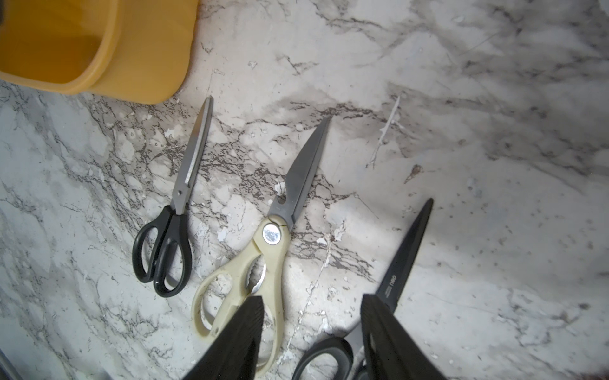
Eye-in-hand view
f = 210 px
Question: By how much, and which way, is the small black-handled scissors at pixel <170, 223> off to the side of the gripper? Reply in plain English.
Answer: The lateral move that lines the hand up with the small black-handled scissors at pixel <170, 223> is 117 mm to the left.

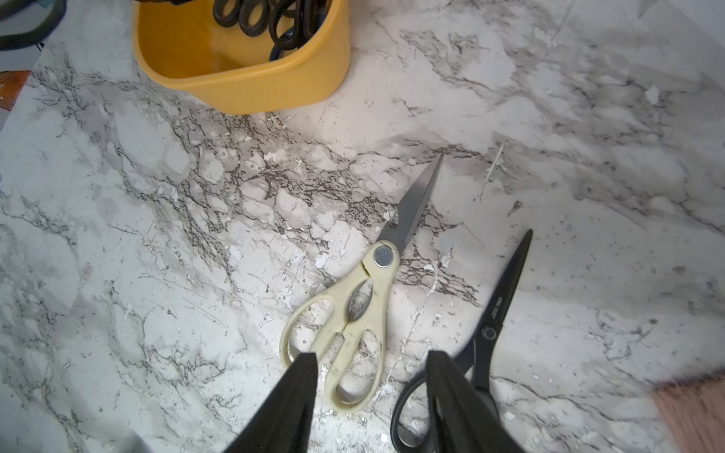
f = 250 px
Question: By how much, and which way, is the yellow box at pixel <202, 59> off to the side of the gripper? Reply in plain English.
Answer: The lateral move that lines the hand up with the yellow box at pixel <202, 59> is 150 mm to the left.

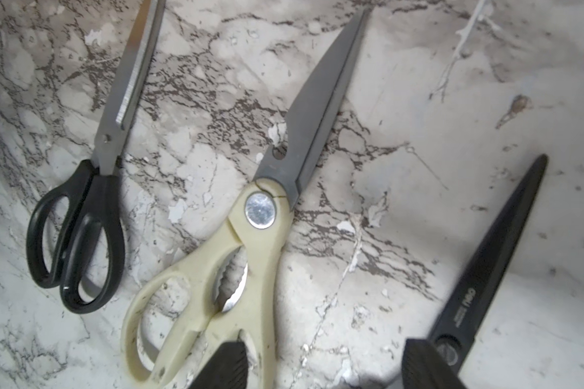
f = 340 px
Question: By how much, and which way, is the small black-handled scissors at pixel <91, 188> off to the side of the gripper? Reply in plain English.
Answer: The lateral move that lines the hand up with the small black-handled scissors at pixel <91, 188> is 112 mm to the left.

